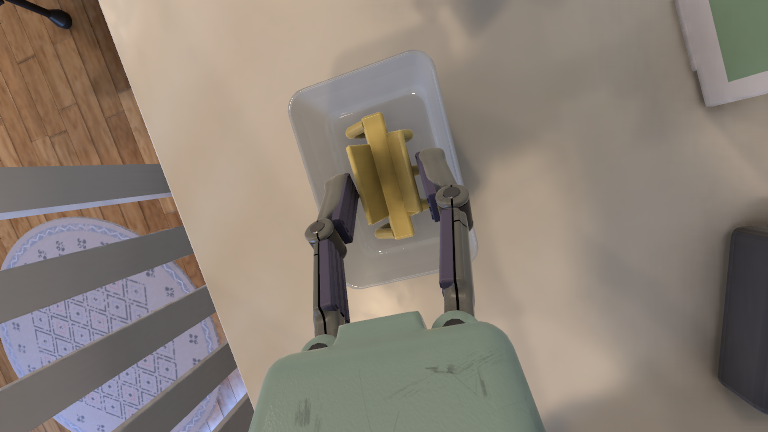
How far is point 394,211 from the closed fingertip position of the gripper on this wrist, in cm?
2.3

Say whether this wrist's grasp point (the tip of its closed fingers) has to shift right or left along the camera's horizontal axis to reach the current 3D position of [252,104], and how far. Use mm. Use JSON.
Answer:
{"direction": "left", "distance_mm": 87}

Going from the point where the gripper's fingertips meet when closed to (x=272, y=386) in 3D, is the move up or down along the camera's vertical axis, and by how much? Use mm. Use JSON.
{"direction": "down", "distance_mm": 46}

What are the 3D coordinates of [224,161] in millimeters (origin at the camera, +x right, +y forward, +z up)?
(-110, 193, 38)

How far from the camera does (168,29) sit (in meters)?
0.183

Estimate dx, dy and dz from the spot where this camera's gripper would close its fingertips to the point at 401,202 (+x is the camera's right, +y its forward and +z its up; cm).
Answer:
(0.8, 2.0, -0.3)

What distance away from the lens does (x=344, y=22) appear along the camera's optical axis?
0.168 m

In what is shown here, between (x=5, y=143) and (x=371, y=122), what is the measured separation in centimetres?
187.7

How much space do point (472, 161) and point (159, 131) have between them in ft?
0.702

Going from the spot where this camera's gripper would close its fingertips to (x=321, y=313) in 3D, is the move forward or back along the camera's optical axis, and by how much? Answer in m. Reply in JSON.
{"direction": "back", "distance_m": 0.047}

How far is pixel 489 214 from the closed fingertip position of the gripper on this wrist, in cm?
8.0

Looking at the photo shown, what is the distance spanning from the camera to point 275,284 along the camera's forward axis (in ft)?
0.670

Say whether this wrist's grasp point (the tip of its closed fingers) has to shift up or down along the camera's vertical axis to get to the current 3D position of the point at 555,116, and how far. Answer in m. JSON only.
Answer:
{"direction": "up", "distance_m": 0.046}

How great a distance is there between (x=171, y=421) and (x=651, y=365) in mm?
399

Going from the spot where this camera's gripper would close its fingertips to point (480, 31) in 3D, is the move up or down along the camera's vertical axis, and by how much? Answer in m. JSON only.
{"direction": "up", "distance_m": 0.094}

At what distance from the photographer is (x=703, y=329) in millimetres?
170

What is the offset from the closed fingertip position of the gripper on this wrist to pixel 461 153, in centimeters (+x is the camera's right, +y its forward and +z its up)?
(4.6, 4.2, 2.8)

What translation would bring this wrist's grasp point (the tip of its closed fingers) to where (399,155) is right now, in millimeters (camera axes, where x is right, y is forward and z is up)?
(6, 5, 18)

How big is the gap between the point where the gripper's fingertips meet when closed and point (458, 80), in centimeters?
8.8

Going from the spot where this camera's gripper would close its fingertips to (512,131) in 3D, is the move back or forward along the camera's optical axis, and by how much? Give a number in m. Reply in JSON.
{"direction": "forward", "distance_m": 0.036}
